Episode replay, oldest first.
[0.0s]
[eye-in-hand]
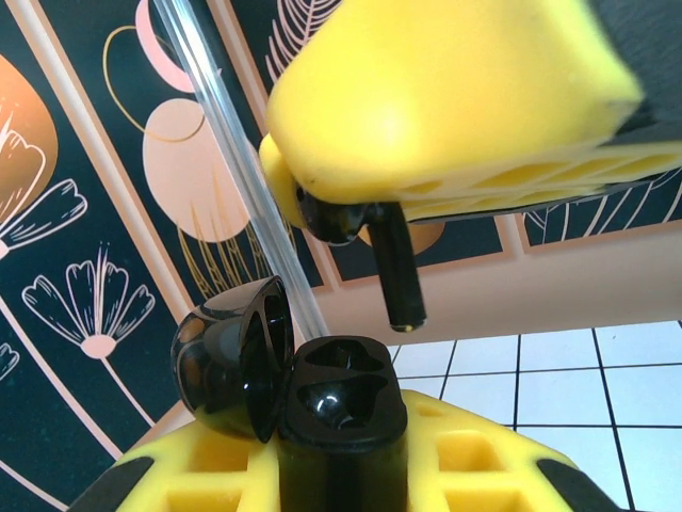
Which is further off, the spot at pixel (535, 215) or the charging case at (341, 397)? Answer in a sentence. Seen from the camera, of the spot at pixel (535, 215) and the charging case at (341, 397) the further one is the spot at pixel (535, 215).
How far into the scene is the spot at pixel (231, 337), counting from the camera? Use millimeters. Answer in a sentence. The distance from the camera to the spot at pixel (231, 337) is 71 mm.
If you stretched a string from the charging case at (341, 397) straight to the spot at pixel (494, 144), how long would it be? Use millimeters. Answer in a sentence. Going straight from the charging case at (341, 397) to the spot at pixel (494, 144) covers 57 mm.
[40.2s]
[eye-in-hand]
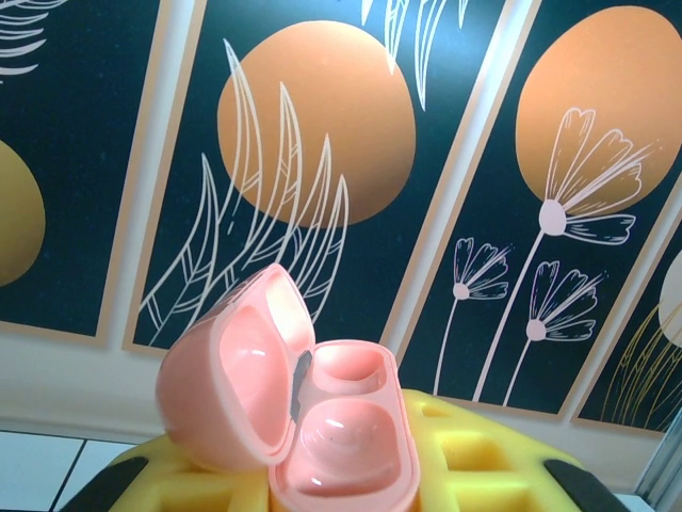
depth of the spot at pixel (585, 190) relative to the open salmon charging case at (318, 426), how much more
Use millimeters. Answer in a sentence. The spot at pixel (585, 190) is farther from the camera than the open salmon charging case at (318, 426) by 501 mm.
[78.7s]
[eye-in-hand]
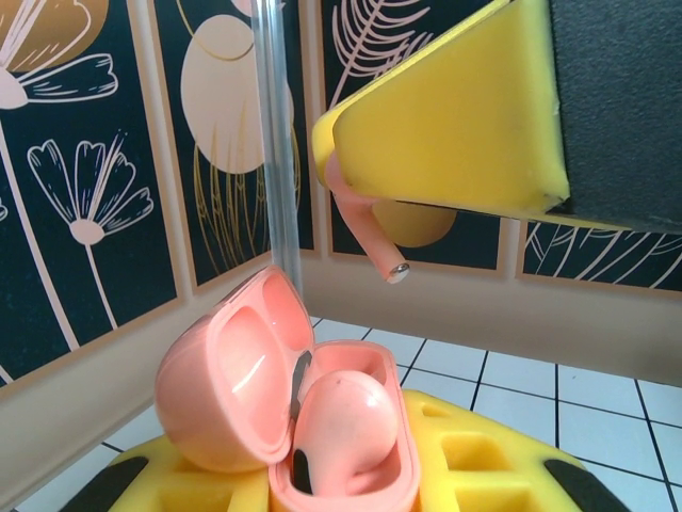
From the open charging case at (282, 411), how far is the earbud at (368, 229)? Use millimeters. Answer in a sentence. The open charging case at (282, 411) and the earbud at (368, 229) are 41 mm apart.
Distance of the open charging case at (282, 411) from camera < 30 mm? no
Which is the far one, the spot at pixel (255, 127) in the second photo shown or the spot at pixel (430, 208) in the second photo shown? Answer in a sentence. Of the spot at pixel (255, 127) in the second photo shown and the spot at pixel (430, 208) in the second photo shown, the one with the larger depth is the spot at pixel (430, 208) in the second photo shown.
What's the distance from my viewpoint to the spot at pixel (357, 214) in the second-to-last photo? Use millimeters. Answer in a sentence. The distance from the camera to the spot at pixel (357, 214) in the second-to-last photo is 518 mm.
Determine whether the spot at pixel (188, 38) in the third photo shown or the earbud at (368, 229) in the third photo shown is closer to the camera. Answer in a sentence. Of the two, the spot at pixel (188, 38) in the third photo shown and the earbud at (368, 229) in the third photo shown, the one nearest the camera is the earbud at (368, 229) in the third photo shown.
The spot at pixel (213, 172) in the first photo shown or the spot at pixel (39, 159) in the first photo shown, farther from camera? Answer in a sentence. Between the spot at pixel (213, 172) in the first photo shown and the spot at pixel (39, 159) in the first photo shown, the object deeper in the scene is the spot at pixel (213, 172) in the first photo shown.
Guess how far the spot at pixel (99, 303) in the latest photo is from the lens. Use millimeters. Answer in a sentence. The z-distance from the camera to the spot at pixel (99, 303) in the latest photo is 527 mm.
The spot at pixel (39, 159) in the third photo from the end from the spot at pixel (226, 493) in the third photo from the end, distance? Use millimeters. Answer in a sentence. The segment joining the spot at pixel (39, 159) in the third photo from the end and the spot at pixel (226, 493) in the third photo from the end has a length of 581 mm.
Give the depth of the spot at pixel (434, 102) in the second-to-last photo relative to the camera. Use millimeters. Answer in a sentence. The camera's distance to the spot at pixel (434, 102) in the second-to-last photo comes out to 495 mm.
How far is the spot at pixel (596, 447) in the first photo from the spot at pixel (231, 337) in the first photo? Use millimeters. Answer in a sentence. In the real scene, the spot at pixel (596, 447) in the first photo and the spot at pixel (231, 337) in the first photo are separated by 491 mm, point to point.
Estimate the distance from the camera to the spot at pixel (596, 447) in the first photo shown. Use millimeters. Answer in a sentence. The spot at pixel (596, 447) in the first photo shown is at a depth of 429 mm.
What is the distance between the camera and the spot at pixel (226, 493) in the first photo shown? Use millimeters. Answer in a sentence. The distance from the camera to the spot at pixel (226, 493) in the first photo shown is 65 mm.
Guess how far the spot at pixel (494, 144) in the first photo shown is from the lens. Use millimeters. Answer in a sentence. Looking through the camera, the spot at pixel (494, 144) in the first photo shown is about 46 mm away.
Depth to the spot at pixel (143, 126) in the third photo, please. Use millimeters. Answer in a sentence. The camera sees the spot at pixel (143, 126) in the third photo at a depth of 558 mm.
